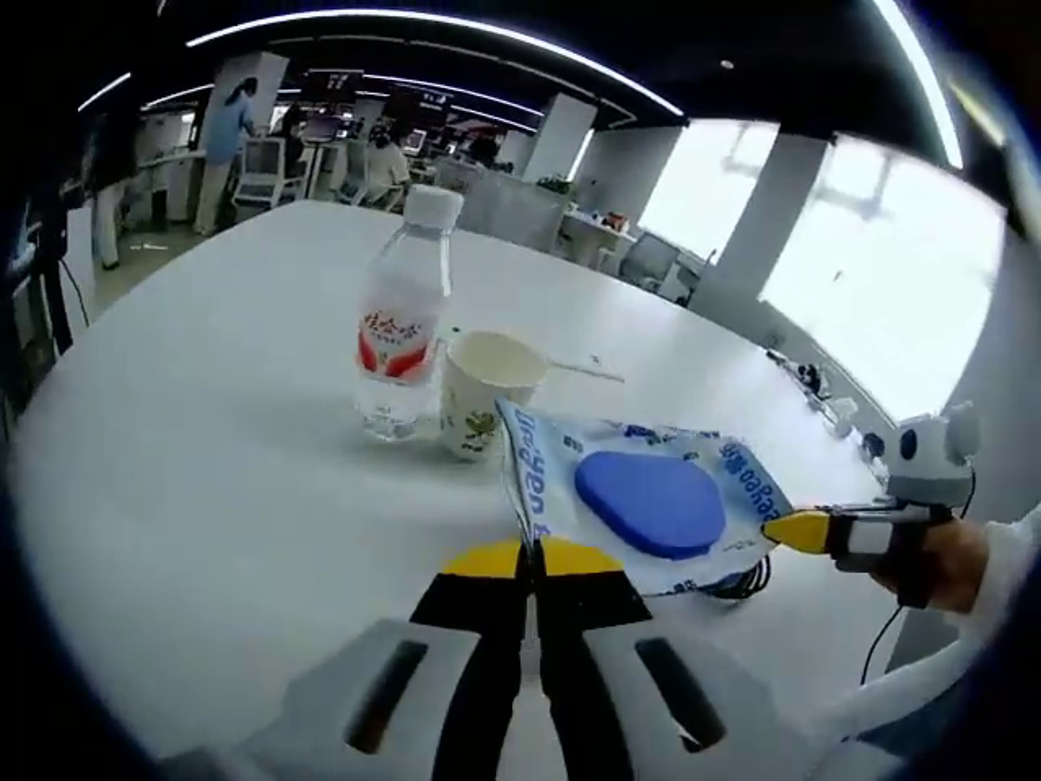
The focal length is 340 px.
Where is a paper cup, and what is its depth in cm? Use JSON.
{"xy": [490, 366], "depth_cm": 24.2}
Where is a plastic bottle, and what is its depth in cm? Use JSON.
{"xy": [407, 292], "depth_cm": 17.5}
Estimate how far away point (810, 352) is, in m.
1.787
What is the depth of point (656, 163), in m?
3.809
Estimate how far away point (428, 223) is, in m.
0.164
